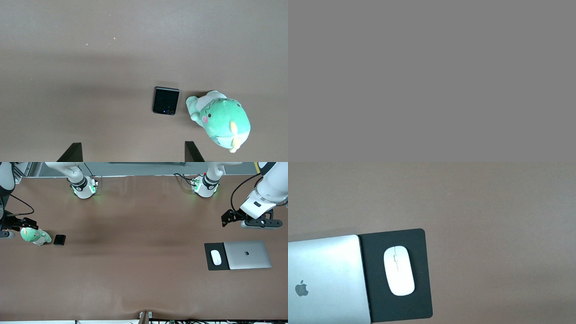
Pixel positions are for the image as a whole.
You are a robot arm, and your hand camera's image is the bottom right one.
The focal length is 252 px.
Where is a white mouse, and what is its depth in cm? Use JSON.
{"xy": [398, 271], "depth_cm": 56.8}
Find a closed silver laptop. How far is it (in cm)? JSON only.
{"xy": [303, 287], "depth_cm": 57.9}
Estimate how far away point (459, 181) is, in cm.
56.0
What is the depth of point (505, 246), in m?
0.573
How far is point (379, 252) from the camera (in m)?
0.577
